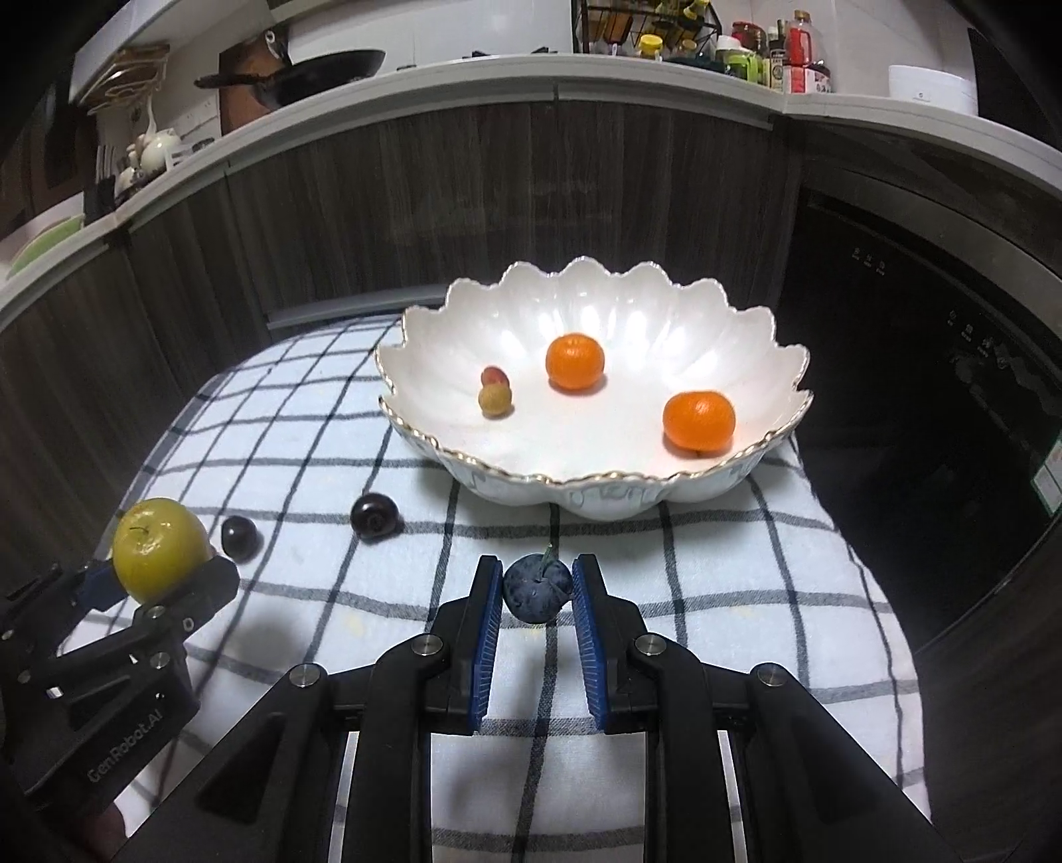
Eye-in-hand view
The estimated width of the mandarin at (x=573, y=358) is 1.7 inches.
The real-world width of the small dark blue plum at (x=536, y=585) is close to 0.8 inches.
Judging by eye, the small dark blue plum at (x=536, y=585) is 4.3 inches from the camera.
In the real scene, the white scalloped bowl at (x=595, y=453) and the small dark blue plum at (x=536, y=585) are separated by 6.1 inches, point to point.
